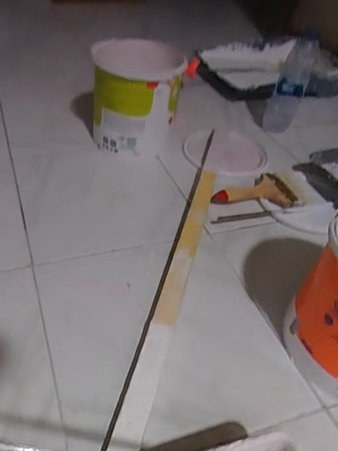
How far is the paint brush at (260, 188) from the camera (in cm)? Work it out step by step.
Opposite edges: (211, 197), (300, 202)
Actual span across the line of sight ~ 17.0 cm
Span in the image = sqrt((300 - 211)**2 + (202 - 197)**2) = 89 px
Focal length ~ 390 px
Depth = focal length * actual span / span in the image = 390 * 17.0 / 89 = 74.5 cm
